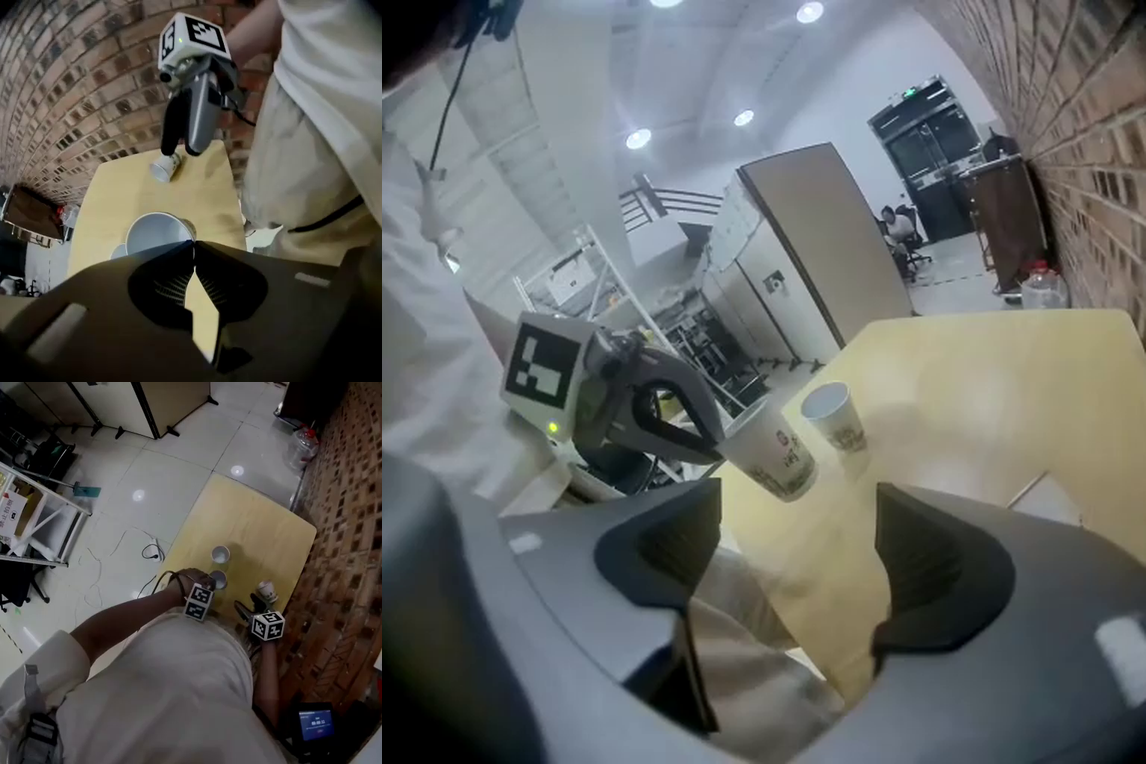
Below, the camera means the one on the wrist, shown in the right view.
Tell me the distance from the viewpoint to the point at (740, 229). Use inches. 67.4 inches
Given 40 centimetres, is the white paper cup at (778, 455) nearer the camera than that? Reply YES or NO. YES
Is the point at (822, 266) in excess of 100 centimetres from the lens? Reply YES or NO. YES
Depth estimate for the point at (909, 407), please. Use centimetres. 29.0 centimetres
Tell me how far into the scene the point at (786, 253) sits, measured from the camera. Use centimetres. 148.4 centimetres
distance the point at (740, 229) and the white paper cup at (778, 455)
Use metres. 2.059 metres
